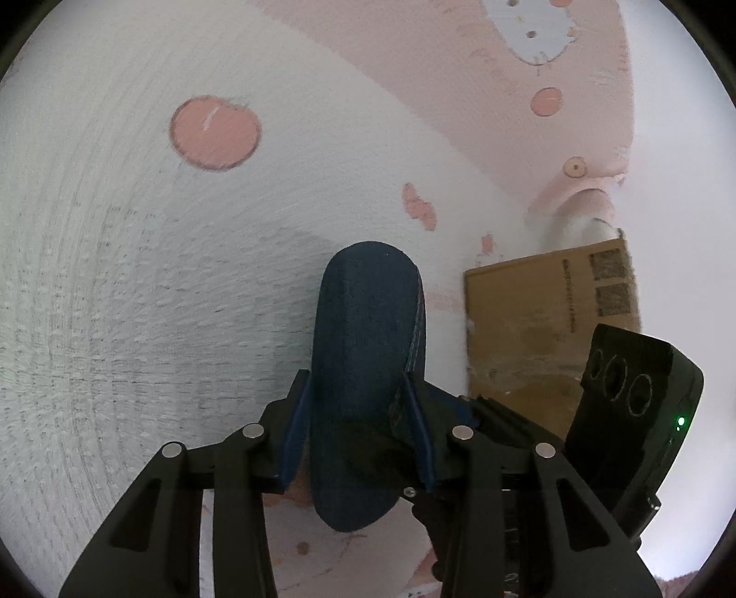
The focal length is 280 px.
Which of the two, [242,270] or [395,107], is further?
[395,107]

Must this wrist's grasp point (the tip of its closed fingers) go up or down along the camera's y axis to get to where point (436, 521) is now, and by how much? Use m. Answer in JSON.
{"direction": "down", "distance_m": 0.035}

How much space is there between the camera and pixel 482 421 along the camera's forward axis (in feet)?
0.467

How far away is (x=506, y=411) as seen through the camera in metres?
0.159

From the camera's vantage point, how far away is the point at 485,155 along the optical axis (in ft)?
1.213

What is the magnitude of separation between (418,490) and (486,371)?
0.207 m

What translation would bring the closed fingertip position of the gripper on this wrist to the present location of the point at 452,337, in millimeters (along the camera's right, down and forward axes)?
(79, -8, 112)

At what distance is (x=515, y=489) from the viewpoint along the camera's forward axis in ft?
0.207

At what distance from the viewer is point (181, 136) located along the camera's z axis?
89 millimetres

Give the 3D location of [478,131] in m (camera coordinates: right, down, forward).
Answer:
(0.163, -0.251, 0.324)

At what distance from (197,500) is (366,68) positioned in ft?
0.998

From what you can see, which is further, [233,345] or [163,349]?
[233,345]

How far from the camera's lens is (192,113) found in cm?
9.2

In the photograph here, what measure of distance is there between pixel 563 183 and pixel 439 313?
45.2cm

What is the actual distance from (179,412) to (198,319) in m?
0.038

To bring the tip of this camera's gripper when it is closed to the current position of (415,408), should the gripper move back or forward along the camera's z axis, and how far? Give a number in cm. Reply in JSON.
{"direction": "back", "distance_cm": 3.7}

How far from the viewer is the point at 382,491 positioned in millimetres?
114

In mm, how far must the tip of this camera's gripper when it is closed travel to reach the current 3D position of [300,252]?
69

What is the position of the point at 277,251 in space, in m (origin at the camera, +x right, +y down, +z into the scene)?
(-0.040, -0.026, 0.127)

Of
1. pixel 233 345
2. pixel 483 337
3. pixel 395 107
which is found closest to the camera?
pixel 233 345

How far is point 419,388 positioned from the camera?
0.104m

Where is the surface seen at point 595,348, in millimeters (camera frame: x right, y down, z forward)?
(143, 26, 131)

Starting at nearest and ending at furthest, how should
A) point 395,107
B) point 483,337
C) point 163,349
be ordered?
point 163,349 → point 395,107 → point 483,337

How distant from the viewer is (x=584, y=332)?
7.53 inches

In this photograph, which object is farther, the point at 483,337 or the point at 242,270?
the point at 483,337

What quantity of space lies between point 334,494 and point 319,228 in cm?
13.1

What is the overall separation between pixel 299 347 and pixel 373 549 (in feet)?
0.516
